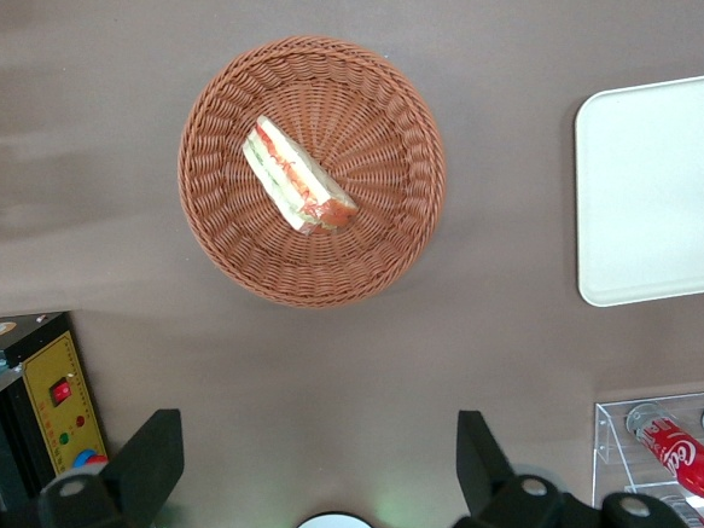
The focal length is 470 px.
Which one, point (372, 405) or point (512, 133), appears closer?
point (512, 133)

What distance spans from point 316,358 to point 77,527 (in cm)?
54.4

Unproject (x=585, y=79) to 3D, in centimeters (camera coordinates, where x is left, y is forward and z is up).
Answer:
(-26.7, 53.1, 21.2)

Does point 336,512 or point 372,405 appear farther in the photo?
point 336,512

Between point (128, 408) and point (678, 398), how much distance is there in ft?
2.518

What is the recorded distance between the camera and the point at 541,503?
0.320ft

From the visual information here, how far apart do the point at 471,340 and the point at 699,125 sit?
0.372 metres

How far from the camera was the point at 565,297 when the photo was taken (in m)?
0.604

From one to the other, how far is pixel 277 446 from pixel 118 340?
0.861ft

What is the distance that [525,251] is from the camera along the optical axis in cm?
58.7

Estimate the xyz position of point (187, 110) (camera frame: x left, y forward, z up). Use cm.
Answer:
(19.0, 54.5, 17.8)

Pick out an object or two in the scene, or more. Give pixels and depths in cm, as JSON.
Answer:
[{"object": "sandwich", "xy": [295, 177], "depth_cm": 46.3}, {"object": "yellow panel", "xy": [54, 394], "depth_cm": 56.5}, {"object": "basket", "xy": [228, 249], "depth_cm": 55.0}, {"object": "tray", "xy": [662, 189], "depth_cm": 56.4}]

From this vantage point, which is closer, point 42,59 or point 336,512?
point 42,59

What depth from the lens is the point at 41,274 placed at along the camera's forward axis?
0.601 m

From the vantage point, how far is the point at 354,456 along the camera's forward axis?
2.206 feet

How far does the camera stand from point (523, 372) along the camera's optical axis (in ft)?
2.080

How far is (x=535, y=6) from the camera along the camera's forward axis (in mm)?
512

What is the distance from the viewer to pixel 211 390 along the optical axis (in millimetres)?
645
